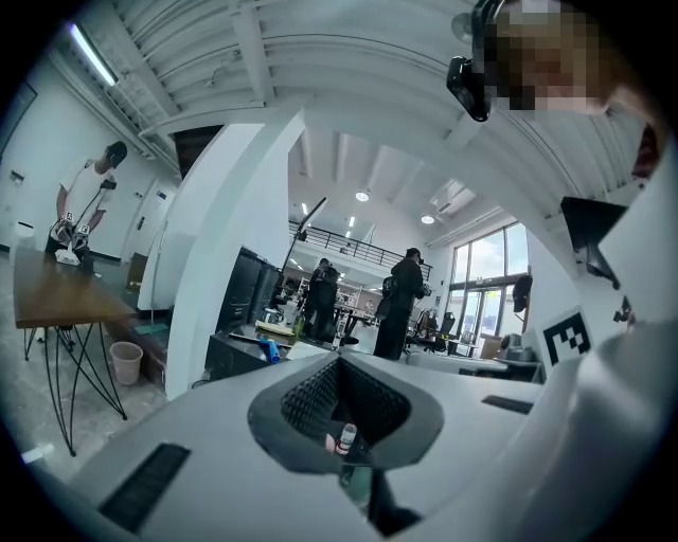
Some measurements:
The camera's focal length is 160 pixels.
Q: Does the surface at (411, 260) sit beyond the 1 meter mark from the camera?
A: yep
Q: If I'm looking through this camera, how far away is the surface at (470, 163)?
A: 1.12 meters
Q: Guess how far the surface at (431, 194) is from the lens.
A: 5.35 meters
Q: Give me the depth of the surface at (233, 262).
A: 1.05 meters
Q: Which is at a greater distance from the camera, the surface at (195, 275) or the surface at (473, 306)?
A: the surface at (473, 306)
